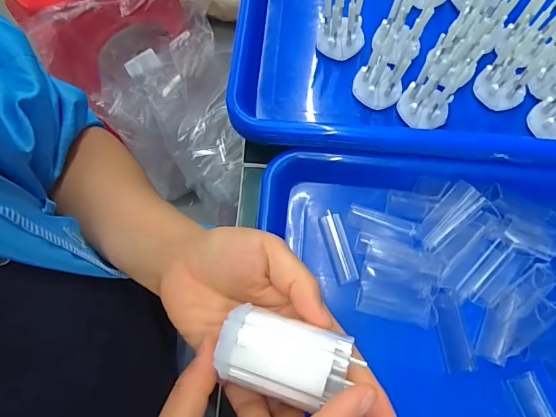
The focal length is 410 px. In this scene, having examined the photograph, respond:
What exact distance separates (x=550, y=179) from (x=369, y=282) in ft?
0.521

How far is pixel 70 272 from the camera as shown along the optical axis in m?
0.256

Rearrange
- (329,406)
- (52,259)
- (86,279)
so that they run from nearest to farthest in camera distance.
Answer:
(329,406), (52,259), (86,279)

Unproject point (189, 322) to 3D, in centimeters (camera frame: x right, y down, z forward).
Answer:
(-5.1, 6.5, 23.6)

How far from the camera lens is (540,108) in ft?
1.062

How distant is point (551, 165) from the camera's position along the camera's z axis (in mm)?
307

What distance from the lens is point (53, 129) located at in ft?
0.924

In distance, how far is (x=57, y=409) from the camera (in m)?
0.253

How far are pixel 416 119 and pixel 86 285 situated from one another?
0.270 metres

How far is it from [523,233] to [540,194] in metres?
0.036

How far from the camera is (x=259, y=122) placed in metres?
0.301

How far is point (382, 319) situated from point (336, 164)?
0.120 meters

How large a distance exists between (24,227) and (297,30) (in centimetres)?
26.3

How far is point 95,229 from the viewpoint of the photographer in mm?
286

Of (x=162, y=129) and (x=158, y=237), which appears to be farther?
(x=162, y=129)

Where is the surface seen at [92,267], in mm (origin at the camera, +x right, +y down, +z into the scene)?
(-122, 39, 271)

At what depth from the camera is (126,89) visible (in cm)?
81.0

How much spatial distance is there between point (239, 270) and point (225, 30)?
3.445ft

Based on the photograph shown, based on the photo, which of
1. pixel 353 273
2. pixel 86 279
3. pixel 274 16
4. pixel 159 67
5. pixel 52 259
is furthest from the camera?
pixel 159 67

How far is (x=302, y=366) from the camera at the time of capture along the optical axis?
19.0cm

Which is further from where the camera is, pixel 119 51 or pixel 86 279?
pixel 119 51

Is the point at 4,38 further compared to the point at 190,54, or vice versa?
the point at 190,54

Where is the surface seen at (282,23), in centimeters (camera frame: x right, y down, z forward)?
(0.4, -16.1, 35.7)
